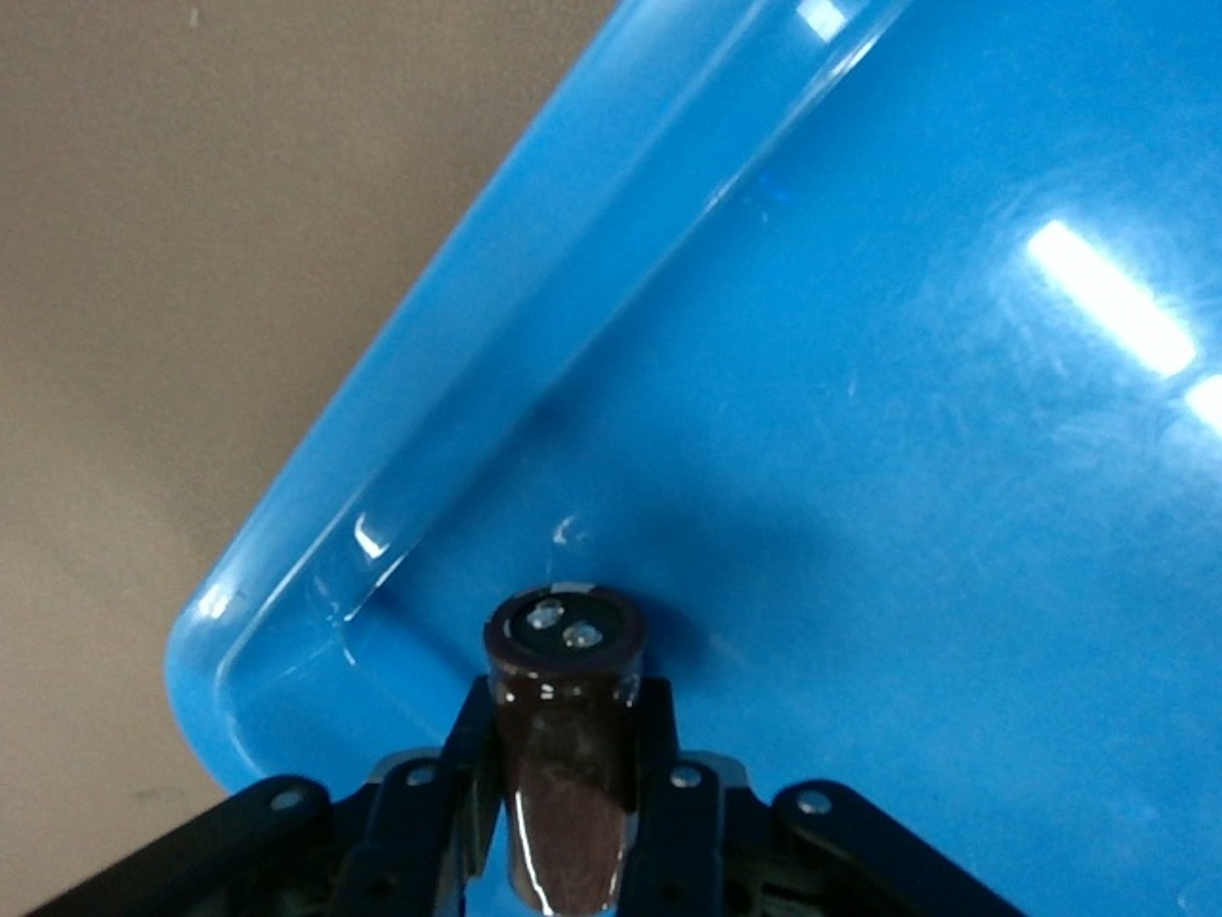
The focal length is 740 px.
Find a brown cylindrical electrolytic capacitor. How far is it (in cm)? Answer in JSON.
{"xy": [566, 640], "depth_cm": 13.1}
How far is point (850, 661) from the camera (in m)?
0.144
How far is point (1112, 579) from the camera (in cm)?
12.6
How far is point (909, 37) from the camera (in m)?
0.102
